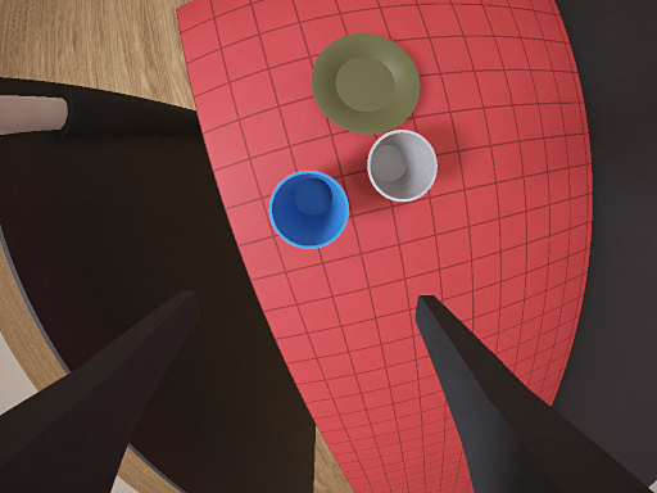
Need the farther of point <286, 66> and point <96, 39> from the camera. point <96, 39>
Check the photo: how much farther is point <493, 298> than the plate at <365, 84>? 0.107 metres
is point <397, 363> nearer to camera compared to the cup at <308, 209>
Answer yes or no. no
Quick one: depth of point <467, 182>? 0.371 metres
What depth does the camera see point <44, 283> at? 0.264 metres
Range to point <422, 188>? 0.304 metres
